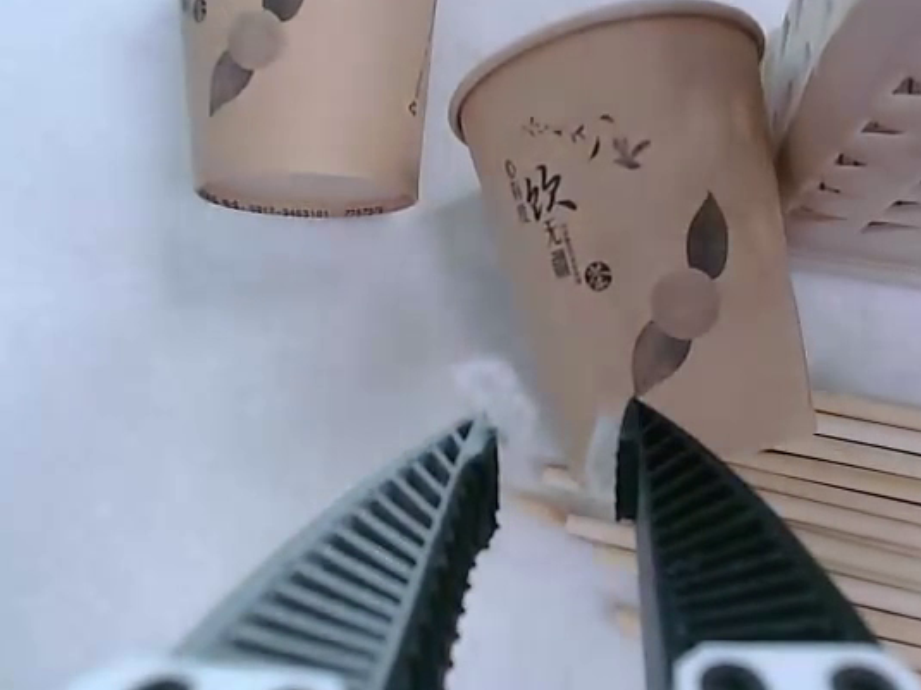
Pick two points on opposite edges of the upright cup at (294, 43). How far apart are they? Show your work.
Actual size ≈ 5.3 cm
Endpoints: (185, 43), (431, 43)
Size in pixels = 431 − 185 = 246 px
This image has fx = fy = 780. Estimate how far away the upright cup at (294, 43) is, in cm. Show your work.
Distance from the camera = focal length × actual size ÷ size in pixels = 780 × 5.3 ÷ 246 = 16.8 cm
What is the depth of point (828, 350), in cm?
20.6
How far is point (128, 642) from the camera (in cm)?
21.2
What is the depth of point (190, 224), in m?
0.23
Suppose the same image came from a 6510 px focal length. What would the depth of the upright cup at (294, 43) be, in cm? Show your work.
Distance from the camera = focal length × actual size ÷ size in pixels = 6510 × 5.3 ÷ 246 = 140.3 cm
